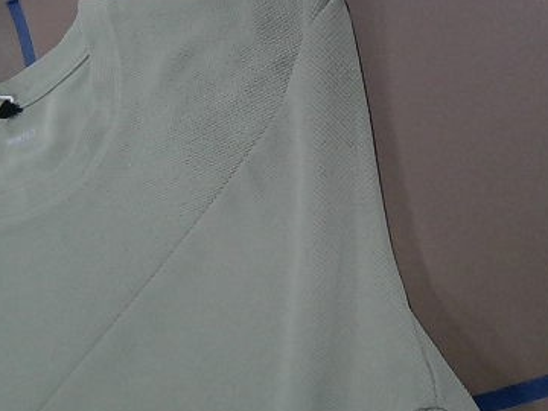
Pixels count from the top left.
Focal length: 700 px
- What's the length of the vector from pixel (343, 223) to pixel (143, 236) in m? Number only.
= 0.135
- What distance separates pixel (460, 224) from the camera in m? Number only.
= 0.353
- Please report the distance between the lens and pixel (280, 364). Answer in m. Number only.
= 0.393
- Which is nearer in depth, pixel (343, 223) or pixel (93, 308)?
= pixel (343, 223)
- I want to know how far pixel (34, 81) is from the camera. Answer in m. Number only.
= 0.491
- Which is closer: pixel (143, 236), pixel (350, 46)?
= pixel (350, 46)
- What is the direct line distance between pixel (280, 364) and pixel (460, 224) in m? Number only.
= 0.126
